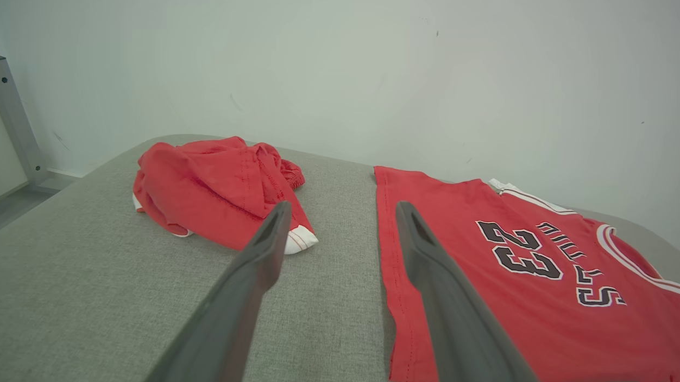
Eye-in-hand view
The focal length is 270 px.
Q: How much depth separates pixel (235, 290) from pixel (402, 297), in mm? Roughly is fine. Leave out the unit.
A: 162
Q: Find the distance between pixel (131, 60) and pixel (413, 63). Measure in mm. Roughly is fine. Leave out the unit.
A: 598
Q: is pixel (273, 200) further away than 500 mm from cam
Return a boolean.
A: false
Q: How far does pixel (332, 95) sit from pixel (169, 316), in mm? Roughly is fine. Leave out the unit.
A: 497
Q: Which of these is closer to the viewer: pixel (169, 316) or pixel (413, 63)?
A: pixel (169, 316)
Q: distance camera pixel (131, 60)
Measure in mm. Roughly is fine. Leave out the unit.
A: 539
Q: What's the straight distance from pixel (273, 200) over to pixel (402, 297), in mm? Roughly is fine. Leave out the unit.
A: 152
